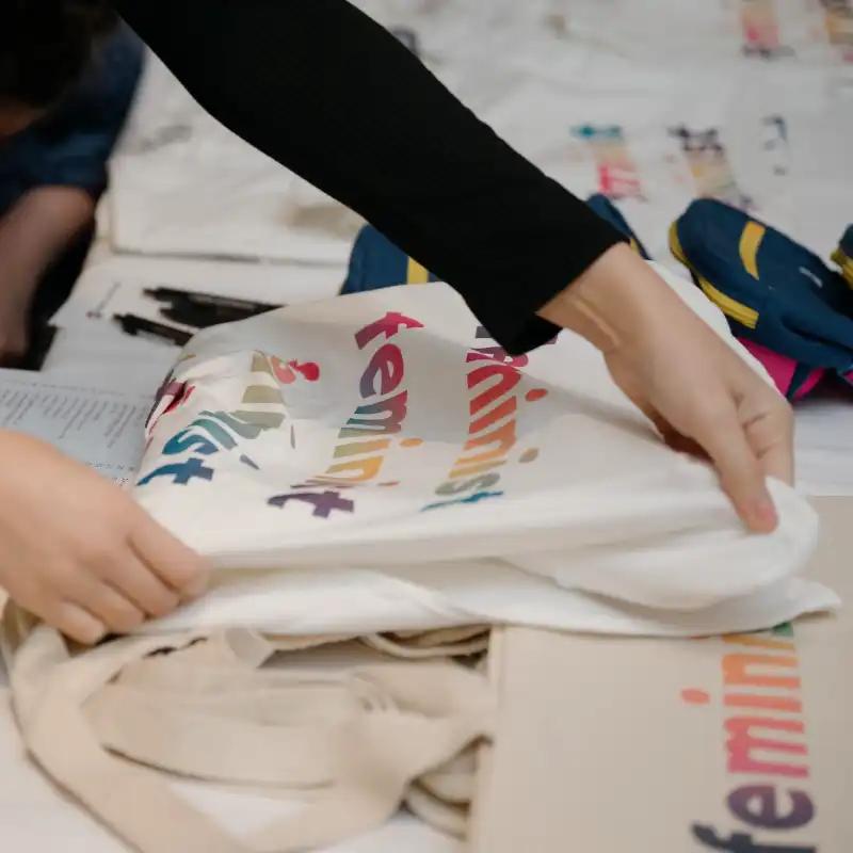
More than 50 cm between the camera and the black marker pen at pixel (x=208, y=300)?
Yep.

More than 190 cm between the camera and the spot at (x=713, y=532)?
Nope.

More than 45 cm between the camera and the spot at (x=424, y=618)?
Yep.

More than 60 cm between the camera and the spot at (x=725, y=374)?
Yep.

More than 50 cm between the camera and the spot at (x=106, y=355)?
Yep.

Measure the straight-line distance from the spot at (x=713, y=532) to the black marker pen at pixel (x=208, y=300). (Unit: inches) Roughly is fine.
The black marker pen at pixel (x=208, y=300) lies at a distance from the spot at (x=713, y=532) of about 18 in.

